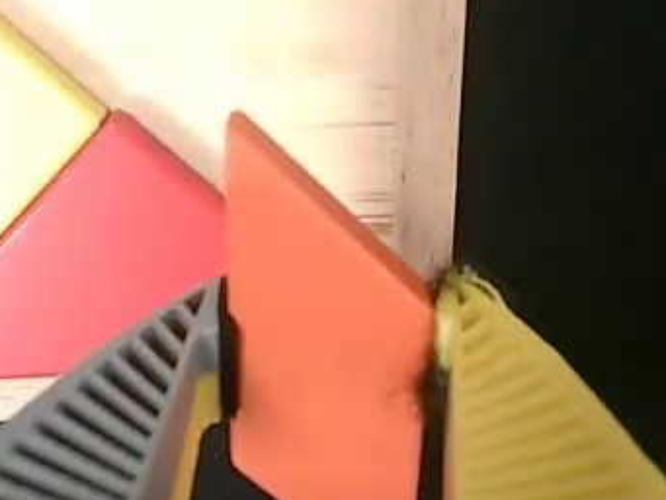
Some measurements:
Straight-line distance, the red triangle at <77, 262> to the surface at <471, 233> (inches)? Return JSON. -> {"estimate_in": 2.8}
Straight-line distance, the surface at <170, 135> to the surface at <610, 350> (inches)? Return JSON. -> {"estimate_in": 3.6}
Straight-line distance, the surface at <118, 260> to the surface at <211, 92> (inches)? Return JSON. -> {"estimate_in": 1.3}
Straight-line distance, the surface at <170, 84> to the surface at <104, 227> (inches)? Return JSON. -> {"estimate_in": 1.1}
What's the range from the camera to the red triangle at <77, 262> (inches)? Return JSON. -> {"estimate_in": 6.1}
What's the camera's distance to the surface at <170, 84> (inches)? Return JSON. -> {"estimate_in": 5.7}
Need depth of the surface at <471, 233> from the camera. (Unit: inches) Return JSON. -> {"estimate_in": 6.4}
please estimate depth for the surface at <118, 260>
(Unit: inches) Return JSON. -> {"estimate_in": 6.1}
